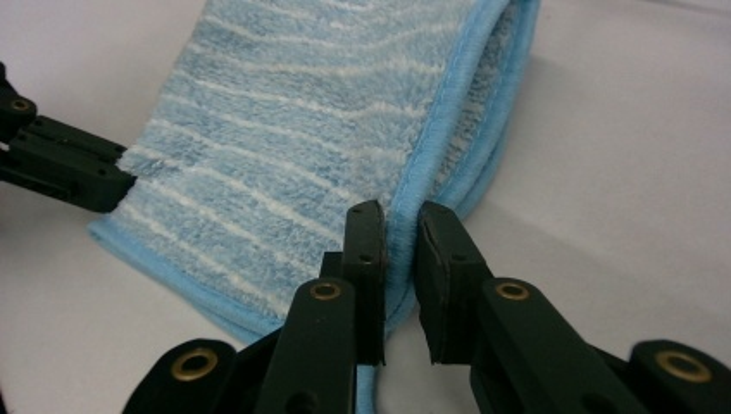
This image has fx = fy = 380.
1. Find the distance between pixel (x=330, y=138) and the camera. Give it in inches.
Approximately 5.5 in.
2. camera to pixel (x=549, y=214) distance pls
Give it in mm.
I'd say 119 mm.
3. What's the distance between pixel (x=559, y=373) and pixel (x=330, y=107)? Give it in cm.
Around 12.4 cm.
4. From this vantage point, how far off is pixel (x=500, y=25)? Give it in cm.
Around 11.0 cm.
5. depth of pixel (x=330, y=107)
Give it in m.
Depth: 0.148 m.
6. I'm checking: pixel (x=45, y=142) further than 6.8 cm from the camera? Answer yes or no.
Yes
